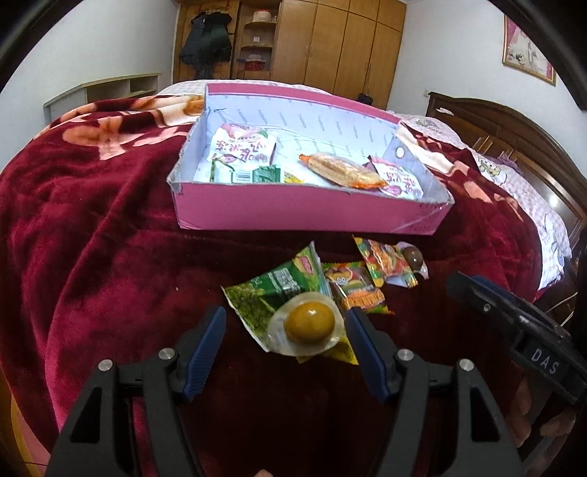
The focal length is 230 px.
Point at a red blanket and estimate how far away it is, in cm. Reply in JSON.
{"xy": [102, 275], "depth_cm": 13.0}
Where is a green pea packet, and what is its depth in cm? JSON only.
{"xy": [259, 297], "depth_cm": 13.6}
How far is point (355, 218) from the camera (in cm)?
18.3
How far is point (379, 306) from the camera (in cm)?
15.0
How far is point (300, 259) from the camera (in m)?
0.159
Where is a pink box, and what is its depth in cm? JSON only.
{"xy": [312, 121], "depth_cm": 26.3}
